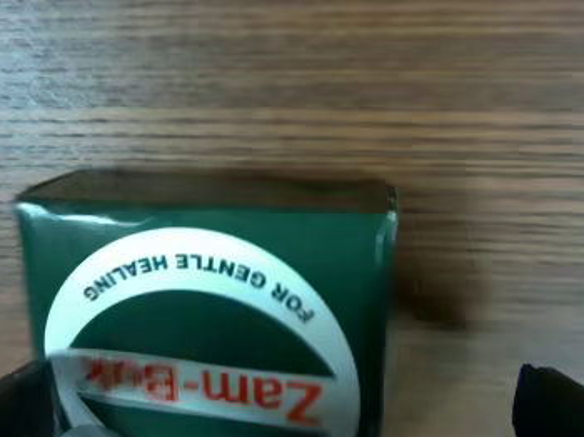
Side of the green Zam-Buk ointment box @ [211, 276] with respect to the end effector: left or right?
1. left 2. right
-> 1
